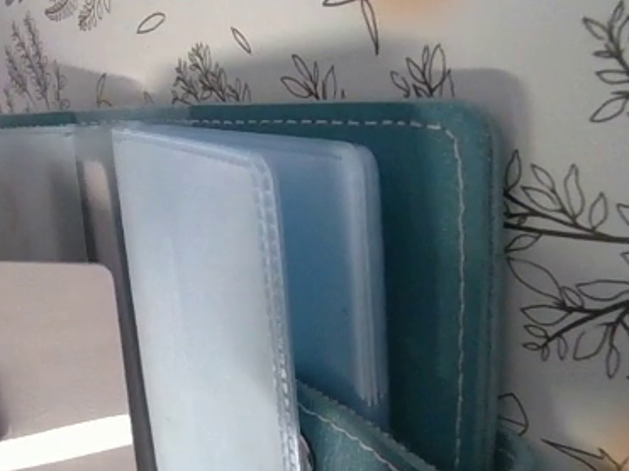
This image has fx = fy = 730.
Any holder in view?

Yes

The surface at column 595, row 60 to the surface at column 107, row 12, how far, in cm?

Approximately 10.3 centimetres

